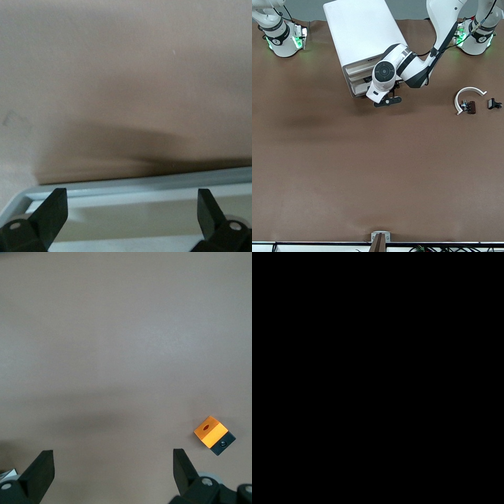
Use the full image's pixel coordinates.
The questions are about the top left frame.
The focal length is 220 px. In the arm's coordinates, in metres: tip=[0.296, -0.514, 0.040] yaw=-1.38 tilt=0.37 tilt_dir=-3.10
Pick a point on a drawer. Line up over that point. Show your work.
Drawer: at (190, 183)
Where the gripper would land: (138, 159)
Offset right in the image ~ 0.048 m
Offset up in the image ~ -0.013 m
Image right, in the arm's axes = (cos(yaw), sin(yaw)) = (cos(-1.38), sin(-1.38)) = (0.190, -0.982)
Image up, in the arm's axes = (-sin(yaw), cos(yaw)) = (0.982, 0.190)
Move = offset right * image right + offset up * image up = 0.048 * (0.190, -0.982) + (-0.013) * (0.982, 0.190) = (-0.004, -0.050) m
Goal = tip + move = (0.296, -0.514) + (-0.004, -0.050) = (0.292, -0.564) m
Length of the move = sqrt((-0.004)**2 + (-0.050)**2) = 0.050 m
Lined up already (within 0.02 m)? 0.050 >= 0.02, so no
